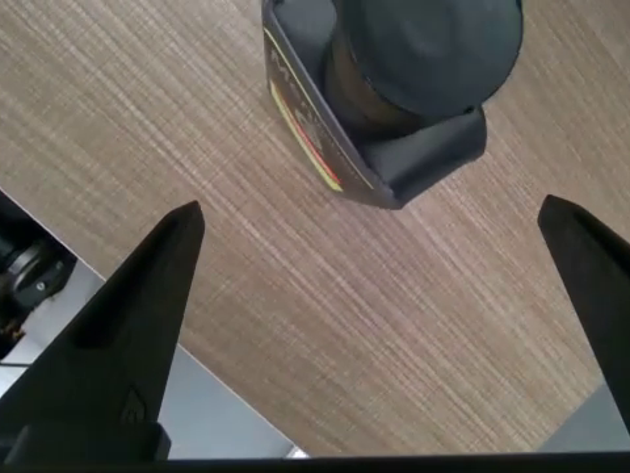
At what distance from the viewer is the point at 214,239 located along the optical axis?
0.204 metres

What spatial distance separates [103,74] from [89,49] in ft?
0.036

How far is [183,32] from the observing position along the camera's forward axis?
188 millimetres

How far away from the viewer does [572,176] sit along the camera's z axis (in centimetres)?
21.7

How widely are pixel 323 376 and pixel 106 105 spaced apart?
0.163 m

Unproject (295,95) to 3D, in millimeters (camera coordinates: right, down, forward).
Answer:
(-6, -43, 129)

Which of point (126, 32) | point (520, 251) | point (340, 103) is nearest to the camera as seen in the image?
point (340, 103)

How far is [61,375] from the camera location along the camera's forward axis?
0.072 m

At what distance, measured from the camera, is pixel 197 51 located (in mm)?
190

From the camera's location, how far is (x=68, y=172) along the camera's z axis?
0.192 metres

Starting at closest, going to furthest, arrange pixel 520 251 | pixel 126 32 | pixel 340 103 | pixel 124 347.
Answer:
pixel 124 347 < pixel 340 103 < pixel 126 32 < pixel 520 251

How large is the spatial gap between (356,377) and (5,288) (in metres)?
0.792

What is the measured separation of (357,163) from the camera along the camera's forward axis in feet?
0.385

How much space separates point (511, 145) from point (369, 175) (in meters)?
0.129

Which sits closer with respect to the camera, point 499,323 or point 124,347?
point 124,347

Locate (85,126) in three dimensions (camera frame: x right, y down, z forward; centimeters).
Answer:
(-9.9, -4.8, 19.0)

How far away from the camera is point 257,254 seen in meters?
0.207

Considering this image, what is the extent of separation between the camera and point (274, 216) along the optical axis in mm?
205

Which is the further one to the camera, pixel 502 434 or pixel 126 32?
pixel 502 434

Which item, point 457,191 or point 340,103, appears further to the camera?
point 457,191

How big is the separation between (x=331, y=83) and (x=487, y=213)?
0.140 m

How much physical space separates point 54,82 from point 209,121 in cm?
6.5

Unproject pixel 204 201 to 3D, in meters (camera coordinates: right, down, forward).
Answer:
(-0.051, -0.016, 0.201)
